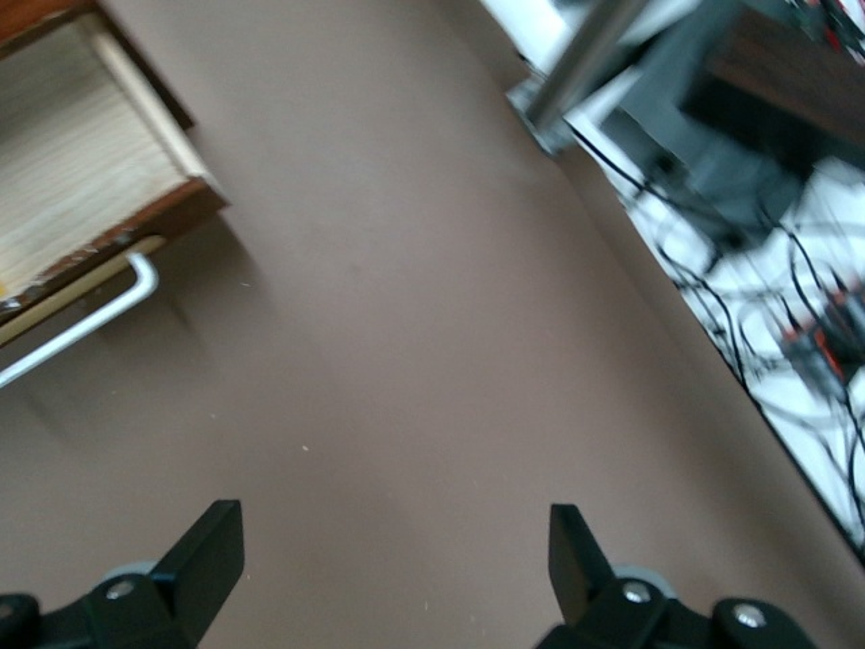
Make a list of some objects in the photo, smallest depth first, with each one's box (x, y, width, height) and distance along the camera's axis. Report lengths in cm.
wooden drawer: [0, 0, 226, 345], 43.6 cm
black cable: [754, 399, 95, 88], 52.0 cm
black cable: [570, 126, 195, 107], 53.0 cm
black electronic device: [778, 280, 87, 124], 54.1 cm

